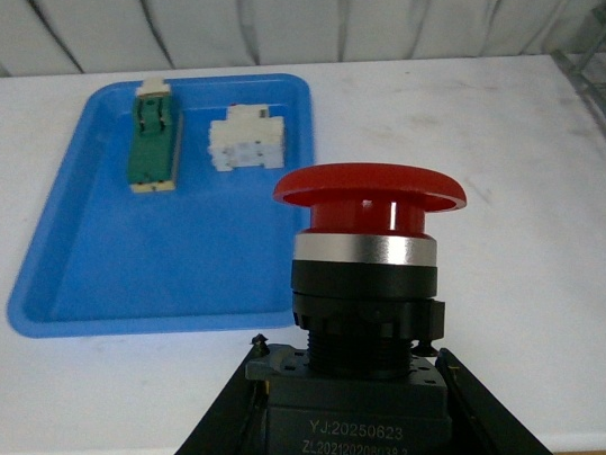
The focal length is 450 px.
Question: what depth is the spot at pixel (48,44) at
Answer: ~57.9 centimeters.

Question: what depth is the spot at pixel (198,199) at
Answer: ~47.5 centimeters.

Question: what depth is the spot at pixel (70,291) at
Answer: ~41.9 centimeters.

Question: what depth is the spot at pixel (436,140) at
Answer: ~51.9 centimeters.

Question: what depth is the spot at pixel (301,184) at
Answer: ~8.1 centimeters.

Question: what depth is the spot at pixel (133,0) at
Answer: ~52.9 centimeters.

